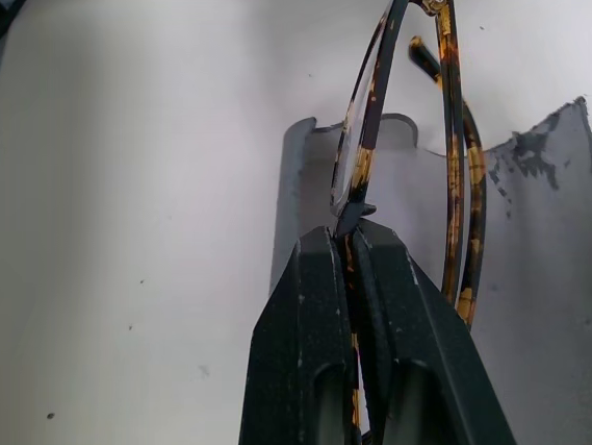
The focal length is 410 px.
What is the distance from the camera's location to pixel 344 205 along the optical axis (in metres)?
0.087

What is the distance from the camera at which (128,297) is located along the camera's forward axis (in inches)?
7.37

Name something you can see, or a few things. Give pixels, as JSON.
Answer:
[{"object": "open case", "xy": [555, 276]}]

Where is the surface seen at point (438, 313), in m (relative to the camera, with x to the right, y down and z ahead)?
(0.023, 0.014, 0.065)

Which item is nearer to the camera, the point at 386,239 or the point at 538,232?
the point at 386,239

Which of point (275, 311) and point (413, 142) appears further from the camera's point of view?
point (413, 142)

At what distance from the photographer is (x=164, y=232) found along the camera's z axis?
19.7cm

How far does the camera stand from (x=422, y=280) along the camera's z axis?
7.0cm

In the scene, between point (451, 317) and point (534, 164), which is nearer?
point (451, 317)

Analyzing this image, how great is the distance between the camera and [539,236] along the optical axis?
0.565 ft

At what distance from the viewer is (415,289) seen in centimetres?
6.8

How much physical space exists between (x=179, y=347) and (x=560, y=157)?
0.191m

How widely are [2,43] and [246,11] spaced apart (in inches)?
6.61

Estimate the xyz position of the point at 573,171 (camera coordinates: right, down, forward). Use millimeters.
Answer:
(126, -23, 182)

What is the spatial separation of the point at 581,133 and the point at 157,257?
208 mm

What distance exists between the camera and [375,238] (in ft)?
0.263

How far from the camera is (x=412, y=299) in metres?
0.066
